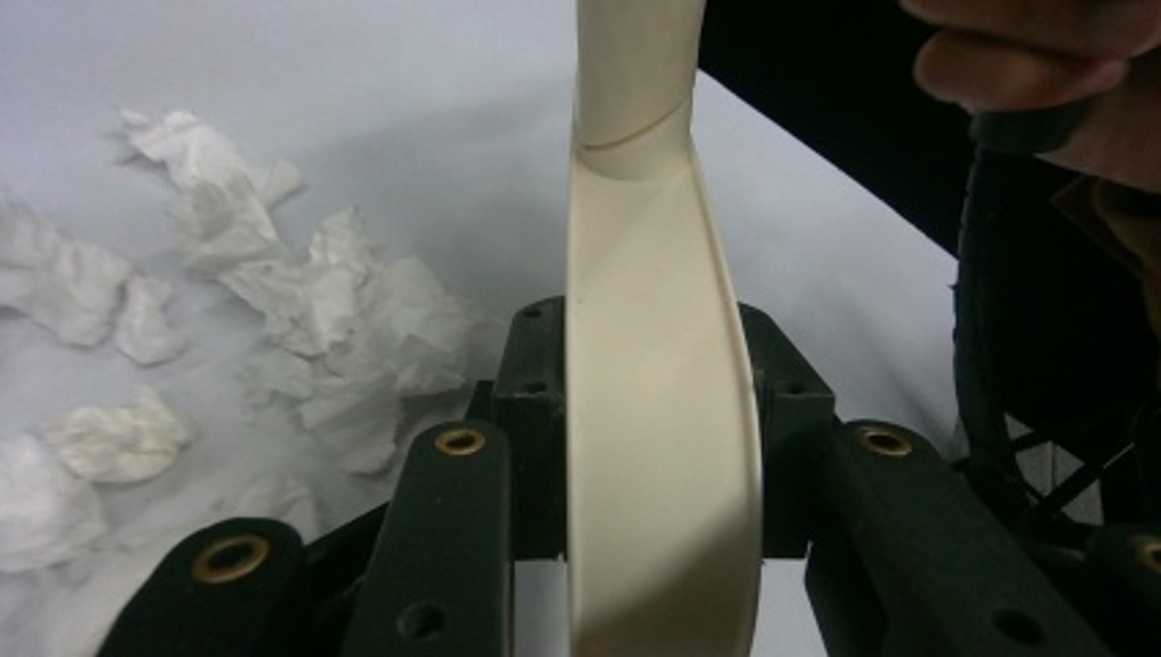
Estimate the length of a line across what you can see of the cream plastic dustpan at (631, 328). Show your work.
Physical size ≈ 2.4 cm
Edge pixels: (568, 328), (740, 328)
Size in pixels = 740 - 568 = 172 px
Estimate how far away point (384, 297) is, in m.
0.199
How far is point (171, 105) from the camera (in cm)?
22.8
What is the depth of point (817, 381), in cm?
8.2
